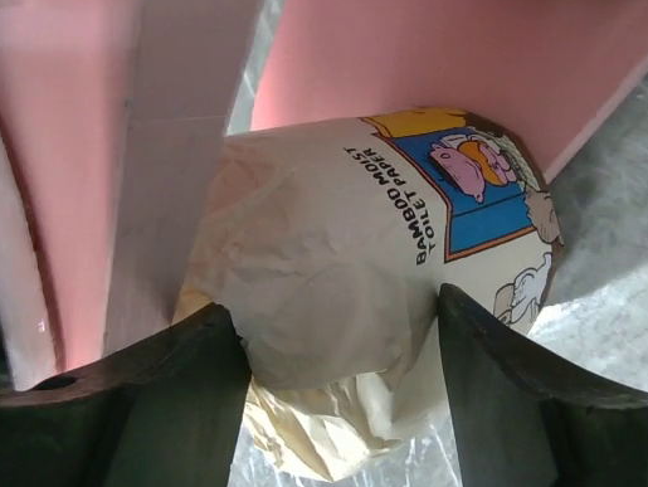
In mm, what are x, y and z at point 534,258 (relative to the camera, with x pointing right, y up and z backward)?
(76, -5, -173)

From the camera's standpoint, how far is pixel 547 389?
0.070 meters

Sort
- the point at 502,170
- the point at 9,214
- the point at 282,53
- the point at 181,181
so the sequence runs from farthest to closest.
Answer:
the point at 282,53 > the point at 502,170 > the point at 9,214 > the point at 181,181

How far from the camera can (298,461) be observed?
5.85 inches

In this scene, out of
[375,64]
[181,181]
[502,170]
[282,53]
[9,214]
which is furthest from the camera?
[282,53]

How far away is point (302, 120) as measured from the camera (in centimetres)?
29.4

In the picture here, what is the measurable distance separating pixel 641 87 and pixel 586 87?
29mm

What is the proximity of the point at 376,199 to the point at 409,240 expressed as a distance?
0.015 m

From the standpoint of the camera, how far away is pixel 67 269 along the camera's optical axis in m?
0.102

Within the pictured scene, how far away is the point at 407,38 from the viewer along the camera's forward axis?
0.223 meters

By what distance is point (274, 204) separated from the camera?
0.133 metres

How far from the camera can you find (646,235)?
0.191m

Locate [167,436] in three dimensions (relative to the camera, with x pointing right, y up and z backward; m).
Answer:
(-0.026, -0.032, -0.085)

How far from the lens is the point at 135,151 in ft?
0.222

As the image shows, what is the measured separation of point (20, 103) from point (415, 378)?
116mm

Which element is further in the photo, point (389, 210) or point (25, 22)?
point (389, 210)

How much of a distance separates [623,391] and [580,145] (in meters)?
0.144

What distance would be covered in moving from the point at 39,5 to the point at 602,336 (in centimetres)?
23.2

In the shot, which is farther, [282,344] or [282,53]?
[282,53]

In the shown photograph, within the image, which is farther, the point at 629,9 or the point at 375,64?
the point at 375,64

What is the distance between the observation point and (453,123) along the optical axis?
0.186m

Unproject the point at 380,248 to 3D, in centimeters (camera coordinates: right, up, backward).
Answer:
(1.6, -0.1, -13.5)

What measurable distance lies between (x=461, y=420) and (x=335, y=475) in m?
0.054
